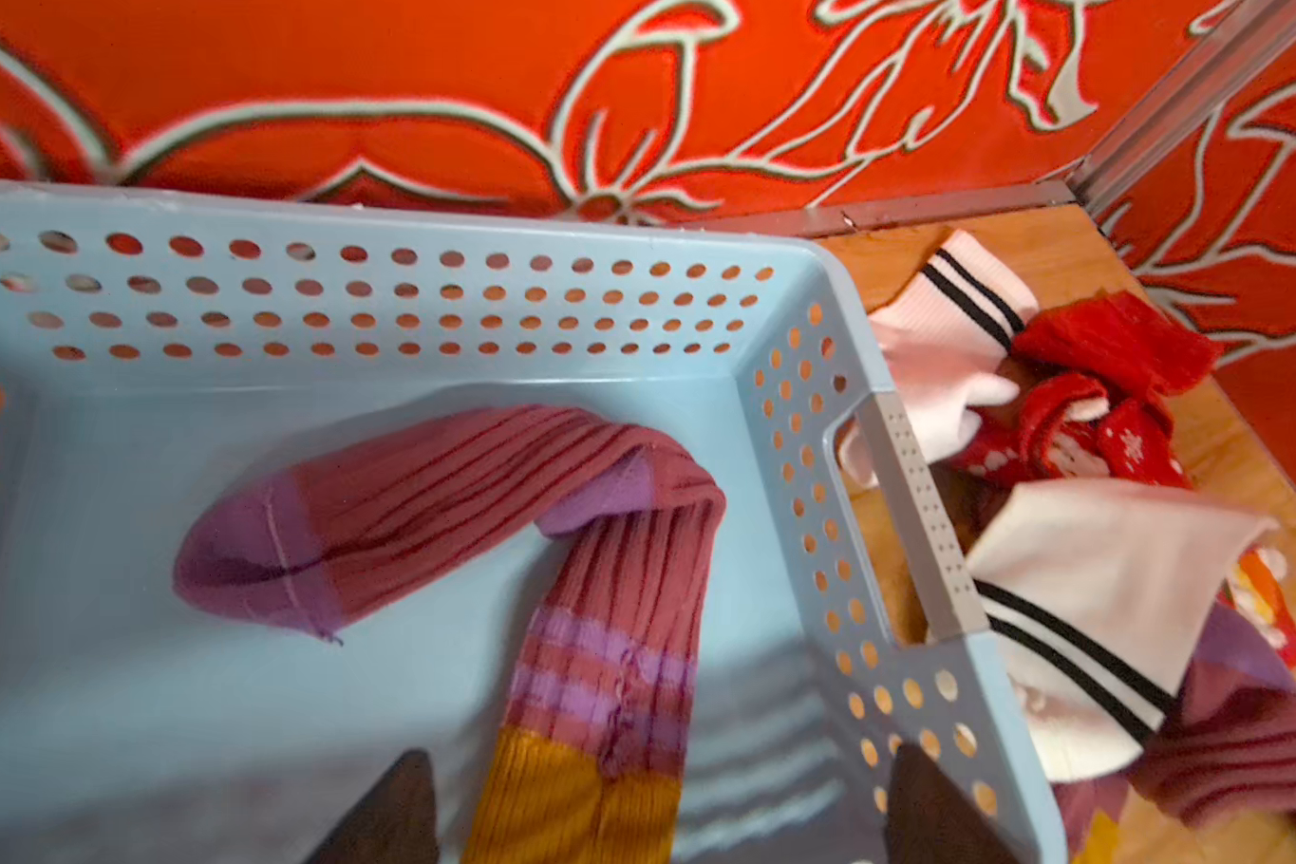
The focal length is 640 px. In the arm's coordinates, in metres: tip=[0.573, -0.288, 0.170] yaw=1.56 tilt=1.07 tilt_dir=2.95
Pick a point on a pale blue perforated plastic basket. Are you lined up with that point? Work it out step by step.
Pale blue perforated plastic basket: at (35, 361)
Spot straight below the gripper: (536, 815)
Error right in the picture ≈ -0.176 m
Error up in the picture ≈ 0.117 m
Picture right, in the arm's axes = (cos(yaw), sin(yaw)) = (cos(1.56), sin(1.56)) = (0.011, 1.000)
Picture up, in the arm's axes = (-sin(yaw), cos(yaw)) = (-1.000, 0.011)
Move = error right * picture right + error up * picture up = -0.176 * (0.011, 1.000) + 0.117 * (-1.000, 0.011) = (-0.119, -0.175) m
Goal = tip + move = (0.573, -0.288) + (-0.119, -0.175) = (0.454, -0.463) m
Distance to move = sqrt((-0.119)^2 + (-0.175)^2) = 0.212 m
Lined up (within 0.02 m)? 0.212 >= 0.02, so no
